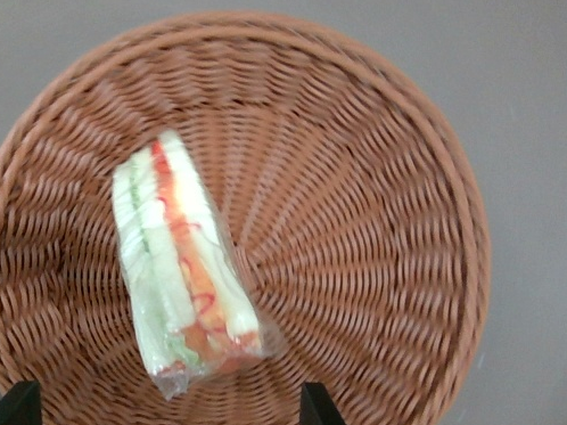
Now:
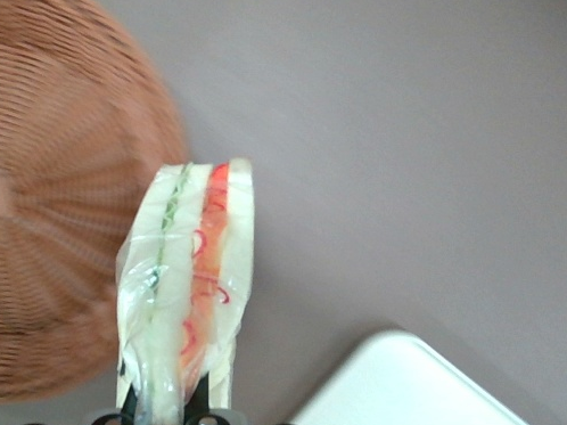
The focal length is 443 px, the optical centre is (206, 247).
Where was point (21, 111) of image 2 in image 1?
[240, 176]
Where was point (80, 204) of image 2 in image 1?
[324, 262]
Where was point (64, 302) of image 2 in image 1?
[324, 375]
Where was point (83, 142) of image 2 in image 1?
[316, 193]
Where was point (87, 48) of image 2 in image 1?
[324, 88]
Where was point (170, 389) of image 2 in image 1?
moved
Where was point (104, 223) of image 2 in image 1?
[355, 276]
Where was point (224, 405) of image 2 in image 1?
moved
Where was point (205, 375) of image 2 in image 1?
moved
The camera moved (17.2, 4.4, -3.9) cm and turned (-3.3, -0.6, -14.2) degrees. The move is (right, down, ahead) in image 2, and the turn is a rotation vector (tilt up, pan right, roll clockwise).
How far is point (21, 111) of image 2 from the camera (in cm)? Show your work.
Same point in image 1: (240, 176)
Lens distortion: small
Corrected for the turn = (240, 176) rotated by (3.3, 0.6, 14.2) degrees = (265, 161)
Parallax in x = 265 - 21 = 244 px
Pixels from centre = 265 - 206 = 59 px
Depth = (focal length * move right - pixels from centre * move ahead) / parallax = (443 * 17.2 - 59 * (-3.9)) / 244 = (7619.6 - (-230.1)) / 244 = 7849.7 / 244 = 32.2 cm
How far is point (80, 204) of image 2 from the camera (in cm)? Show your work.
Same point in image 1: (324, 262)
Lens distortion: small
Corrected for the turn = (324, 262) rotated by (3.3, 0.6, 14.2) degrees = (325, 266)
Parallax in x = 325 - 80 = 245 px
Pixels from centre = 325 - 206 = 119 px
Depth = (focal length * move right - pixels from centre * move ahead) / parallax = (443 * 17.2 - 119 * (-3.9)) / 245 = (7619.6 - (-464.1)) / 245 = 8083.7 / 245 = 33.0 cm
